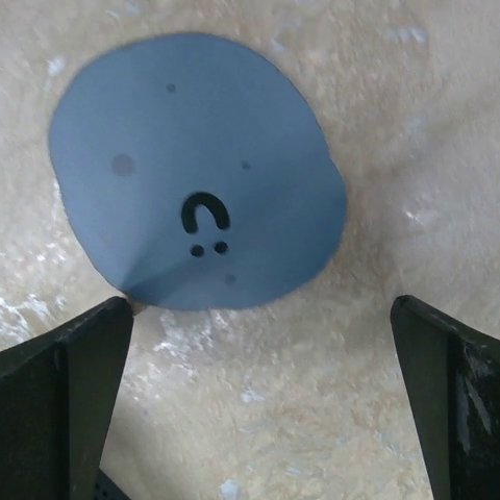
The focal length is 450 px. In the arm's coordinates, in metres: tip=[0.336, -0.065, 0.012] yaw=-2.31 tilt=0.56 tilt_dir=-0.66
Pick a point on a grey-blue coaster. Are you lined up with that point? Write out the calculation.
Grey-blue coaster: pixel (200, 181)
Spot straight below the gripper: (261, 301)
Offset right in the image ~ -0.018 m
Offset up in the image ~ 0.040 m
Image right, in the arm's axes = (cos(yaw), sin(yaw)) = (cos(-2.31), sin(-2.31)) = (-0.674, -0.739)
Image up, in the arm's axes = (-sin(yaw), cos(yaw)) = (0.739, -0.674)
Move = offset right * image right + offset up * image up = -0.018 * (-0.674, -0.739) + 0.040 * (0.739, -0.674) = (0.042, -0.014) m
New position = tip + move = (0.336, -0.065) + (0.042, -0.014) = (0.378, -0.079) m
Distance to move = sqrt(0.042**2 + (-0.014)**2) = 0.044 m
Lined up (within 0.02 m)? 0.044 >= 0.02, so no
